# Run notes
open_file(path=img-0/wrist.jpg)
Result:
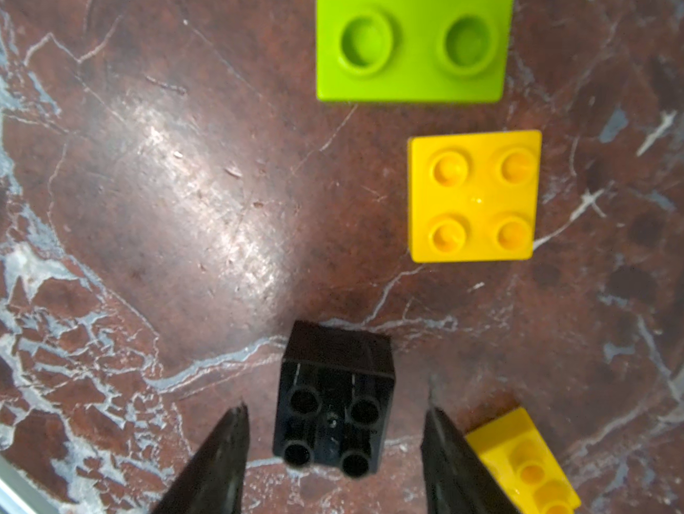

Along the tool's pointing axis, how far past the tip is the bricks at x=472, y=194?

2.4 cm.

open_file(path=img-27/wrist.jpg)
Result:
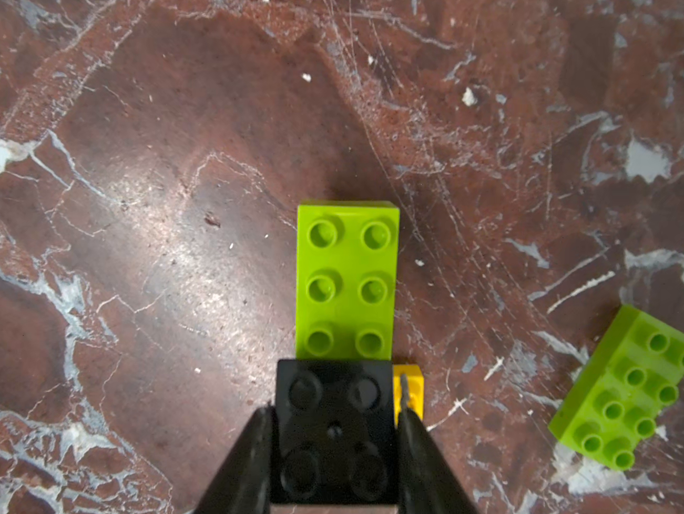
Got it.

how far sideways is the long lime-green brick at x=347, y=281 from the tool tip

Right: 0.3 cm.

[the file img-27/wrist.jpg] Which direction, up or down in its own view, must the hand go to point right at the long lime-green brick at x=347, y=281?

Up.

